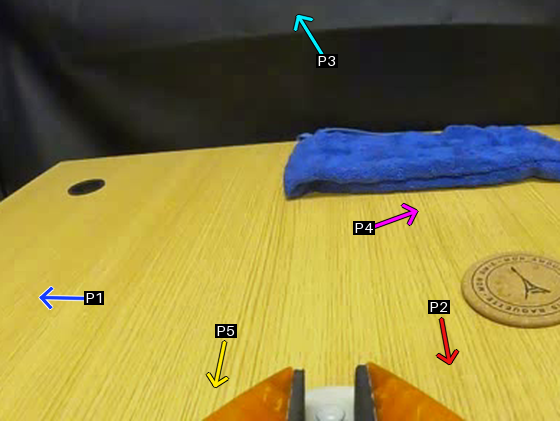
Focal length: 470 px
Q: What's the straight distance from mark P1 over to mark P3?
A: Roughly 520 millimeters.
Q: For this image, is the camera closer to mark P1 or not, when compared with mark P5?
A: No.
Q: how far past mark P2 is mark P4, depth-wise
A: Roughly 202 millimeters.
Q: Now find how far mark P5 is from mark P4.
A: Roughly 285 millimeters.
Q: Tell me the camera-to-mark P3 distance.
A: Roughly 599 millimeters.
